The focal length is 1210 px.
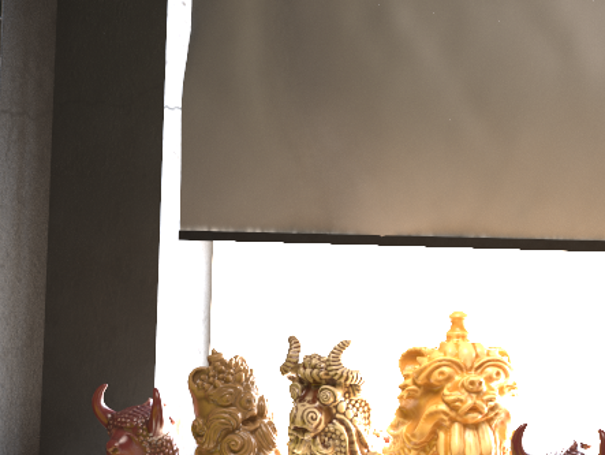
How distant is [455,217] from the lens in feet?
10.6

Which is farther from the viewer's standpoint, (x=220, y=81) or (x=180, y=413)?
(x=180, y=413)

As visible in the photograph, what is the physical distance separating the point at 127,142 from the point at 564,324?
1.45 m

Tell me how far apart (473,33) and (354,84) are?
0.37 meters

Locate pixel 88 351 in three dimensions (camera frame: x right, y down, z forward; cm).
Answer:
(-66, 38, 387)

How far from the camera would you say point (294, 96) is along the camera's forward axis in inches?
138

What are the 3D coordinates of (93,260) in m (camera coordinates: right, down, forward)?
(-0.65, 0.10, 3.86)

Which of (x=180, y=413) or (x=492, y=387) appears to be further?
(x=180, y=413)

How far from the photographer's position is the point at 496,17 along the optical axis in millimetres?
3180

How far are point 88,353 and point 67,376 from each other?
0.11 metres

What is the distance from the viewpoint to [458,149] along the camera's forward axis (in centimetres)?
322

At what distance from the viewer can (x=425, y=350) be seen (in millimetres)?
2566

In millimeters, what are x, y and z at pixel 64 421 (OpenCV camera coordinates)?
(-733, 600, 3910)

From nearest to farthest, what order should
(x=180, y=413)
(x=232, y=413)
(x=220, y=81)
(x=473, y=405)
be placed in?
(x=473, y=405) < (x=232, y=413) < (x=220, y=81) < (x=180, y=413)

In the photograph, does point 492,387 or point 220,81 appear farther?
point 220,81

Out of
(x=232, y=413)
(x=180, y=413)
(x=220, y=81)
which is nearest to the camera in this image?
(x=232, y=413)

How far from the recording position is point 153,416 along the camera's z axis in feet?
9.44

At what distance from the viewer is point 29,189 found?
12.7ft

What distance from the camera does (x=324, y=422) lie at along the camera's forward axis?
106 inches

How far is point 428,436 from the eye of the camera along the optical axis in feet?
8.23

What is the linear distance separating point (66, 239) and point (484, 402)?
1860 mm

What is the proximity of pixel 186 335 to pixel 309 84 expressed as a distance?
0.93 metres

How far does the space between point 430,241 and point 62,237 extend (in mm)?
1282
